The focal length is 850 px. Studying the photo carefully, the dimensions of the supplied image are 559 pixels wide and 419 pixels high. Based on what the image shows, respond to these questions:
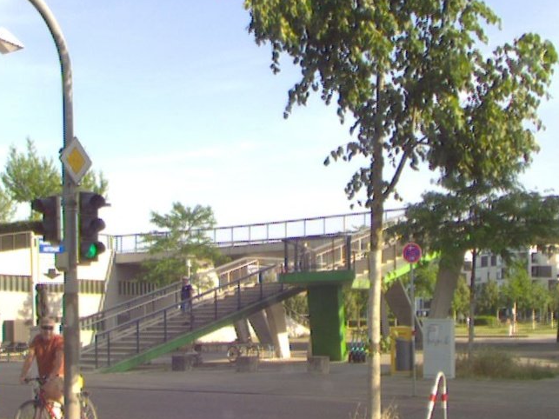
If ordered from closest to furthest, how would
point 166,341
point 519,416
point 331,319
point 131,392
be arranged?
point 519,416
point 131,392
point 166,341
point 331,319

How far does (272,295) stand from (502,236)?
10796 mm

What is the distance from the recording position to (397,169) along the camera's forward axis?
8856 mm

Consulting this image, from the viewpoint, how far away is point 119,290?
203ft

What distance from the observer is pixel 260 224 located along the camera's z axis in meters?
52.5

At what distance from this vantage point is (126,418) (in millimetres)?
15638

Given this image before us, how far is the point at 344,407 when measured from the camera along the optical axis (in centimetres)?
1693

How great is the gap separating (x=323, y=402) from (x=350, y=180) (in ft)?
30.9

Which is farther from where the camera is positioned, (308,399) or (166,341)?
(166,341)

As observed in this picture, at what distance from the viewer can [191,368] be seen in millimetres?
26980

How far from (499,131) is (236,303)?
996 inches

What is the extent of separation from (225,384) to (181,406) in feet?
14.1

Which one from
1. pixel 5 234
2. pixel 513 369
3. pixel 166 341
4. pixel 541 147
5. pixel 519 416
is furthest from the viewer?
pixel 5 234

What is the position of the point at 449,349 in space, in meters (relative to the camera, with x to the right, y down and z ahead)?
(4.35, 3.52, 22.31)

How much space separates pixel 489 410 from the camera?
1622 centimetres

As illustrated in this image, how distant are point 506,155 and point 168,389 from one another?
1431 cm

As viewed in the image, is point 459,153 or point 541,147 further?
point 541,147

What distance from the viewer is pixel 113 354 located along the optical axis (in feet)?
92.3

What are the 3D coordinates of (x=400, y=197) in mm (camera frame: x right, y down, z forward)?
(1260, -97, 9311)

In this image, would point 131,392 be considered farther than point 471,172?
Yes

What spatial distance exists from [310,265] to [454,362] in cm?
1260

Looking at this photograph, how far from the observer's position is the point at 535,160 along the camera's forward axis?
9.48 m

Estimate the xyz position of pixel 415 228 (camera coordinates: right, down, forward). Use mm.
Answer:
(4041, 587, 26167)
